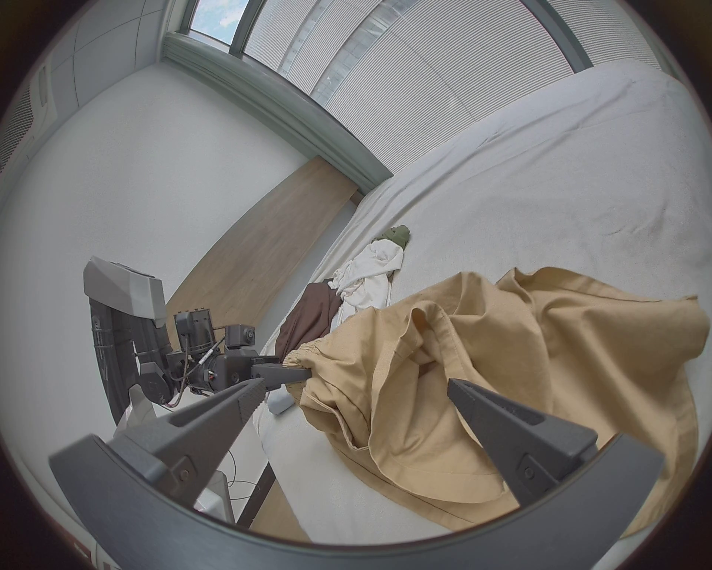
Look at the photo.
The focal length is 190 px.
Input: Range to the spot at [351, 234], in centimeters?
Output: Estimated at 92.2 centimeters.
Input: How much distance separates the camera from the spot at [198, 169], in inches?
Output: Somewhere near 31.3 inches.
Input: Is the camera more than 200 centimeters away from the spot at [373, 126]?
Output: no
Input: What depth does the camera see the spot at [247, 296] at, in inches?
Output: Depth: 32.0 inches.
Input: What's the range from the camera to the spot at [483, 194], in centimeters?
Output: 32.3 centimeters, roughly.
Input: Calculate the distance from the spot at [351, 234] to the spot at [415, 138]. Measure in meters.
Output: I get 0.746 meters.
